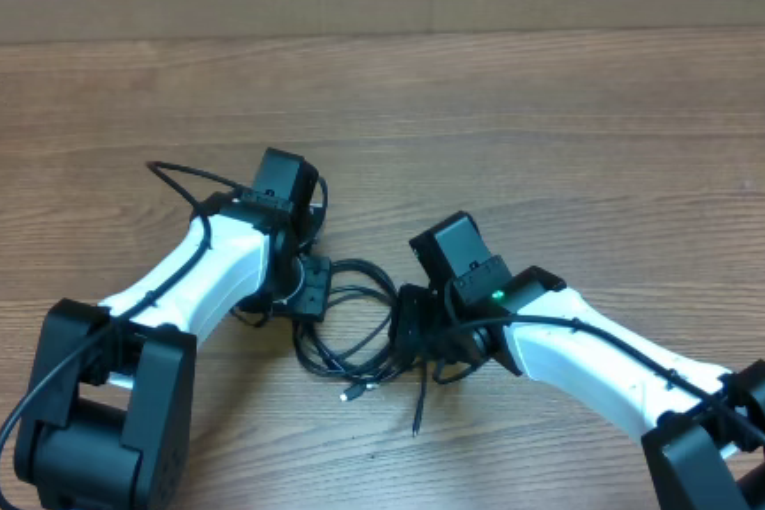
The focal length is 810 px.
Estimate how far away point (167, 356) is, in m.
0.49
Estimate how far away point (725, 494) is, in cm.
45.5
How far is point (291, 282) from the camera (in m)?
0.80
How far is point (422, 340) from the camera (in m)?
0.81
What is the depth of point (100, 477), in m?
0.50
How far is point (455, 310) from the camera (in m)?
0.74
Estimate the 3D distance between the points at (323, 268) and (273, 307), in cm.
6.6
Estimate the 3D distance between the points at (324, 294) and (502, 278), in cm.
21.3
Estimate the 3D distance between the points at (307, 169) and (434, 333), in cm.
20.0
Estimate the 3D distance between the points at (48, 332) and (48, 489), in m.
0.10
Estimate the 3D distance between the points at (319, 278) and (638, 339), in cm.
38.5
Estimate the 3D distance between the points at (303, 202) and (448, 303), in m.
0.17
